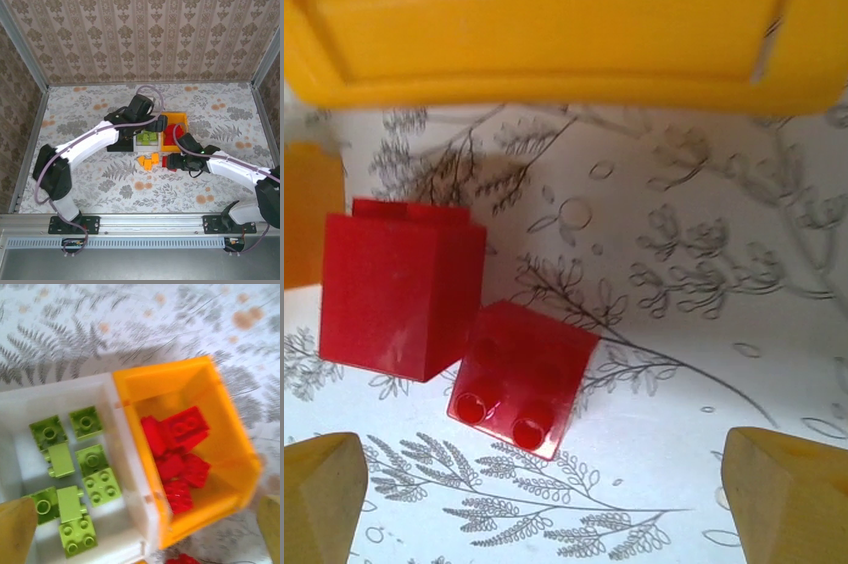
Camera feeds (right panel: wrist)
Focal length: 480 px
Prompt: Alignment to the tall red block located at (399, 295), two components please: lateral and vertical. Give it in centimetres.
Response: left 3, up 2

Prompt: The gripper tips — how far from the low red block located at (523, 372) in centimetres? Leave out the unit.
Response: 3

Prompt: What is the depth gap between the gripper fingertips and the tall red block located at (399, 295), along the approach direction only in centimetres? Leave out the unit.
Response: 3

